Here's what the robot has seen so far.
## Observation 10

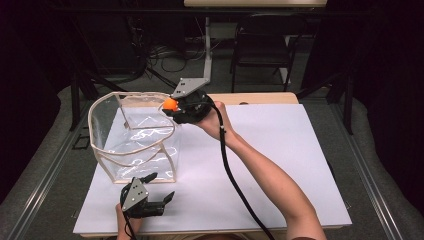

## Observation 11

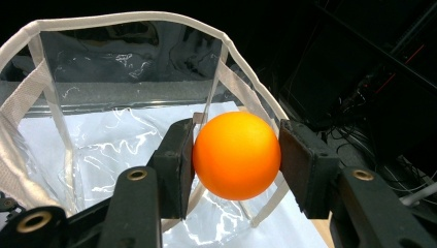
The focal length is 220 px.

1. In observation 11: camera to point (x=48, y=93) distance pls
24.4 cm
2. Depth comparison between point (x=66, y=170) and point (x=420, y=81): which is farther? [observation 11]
point (x=420, y=81)
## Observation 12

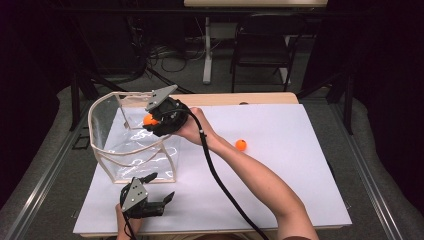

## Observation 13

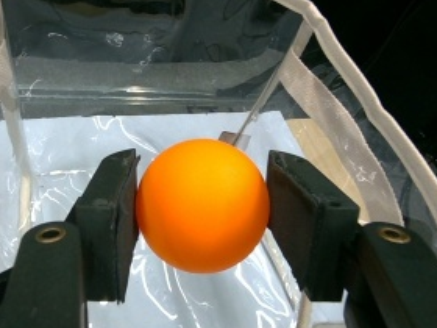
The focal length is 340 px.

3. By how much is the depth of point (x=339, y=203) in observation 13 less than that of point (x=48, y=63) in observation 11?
15.0 cm
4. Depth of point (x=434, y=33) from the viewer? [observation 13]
122.2 cm
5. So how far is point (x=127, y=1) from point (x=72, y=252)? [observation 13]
23.0 cm
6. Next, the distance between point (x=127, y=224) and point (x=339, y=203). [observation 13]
5.0 cm
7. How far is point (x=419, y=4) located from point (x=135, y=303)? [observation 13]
129.7 cm
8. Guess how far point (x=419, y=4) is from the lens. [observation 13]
116.8 cm
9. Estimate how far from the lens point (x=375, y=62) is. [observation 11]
149.0 cm
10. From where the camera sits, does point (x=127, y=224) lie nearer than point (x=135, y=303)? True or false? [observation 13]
true
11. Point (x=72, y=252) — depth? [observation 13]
6.1 cm
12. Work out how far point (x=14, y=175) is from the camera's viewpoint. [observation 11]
11.2 cm
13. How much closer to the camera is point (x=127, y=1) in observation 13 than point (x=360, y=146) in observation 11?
141.1 cm
